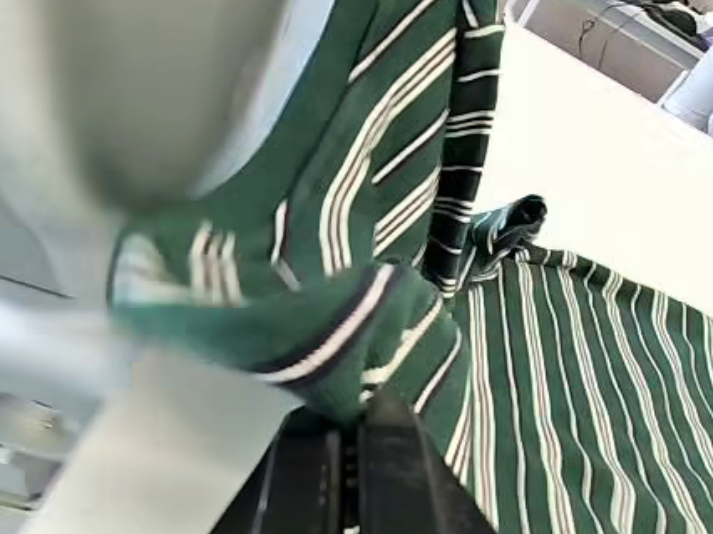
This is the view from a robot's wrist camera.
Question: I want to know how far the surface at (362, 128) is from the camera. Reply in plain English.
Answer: The range from the camera to the surface at (362, 128) is 14 cm.

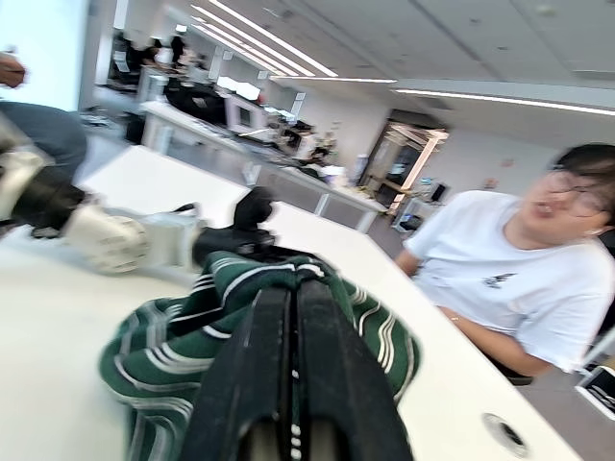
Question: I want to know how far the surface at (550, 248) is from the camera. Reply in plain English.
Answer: The range from the camera to the surface at (550, 248) is 74 cm.

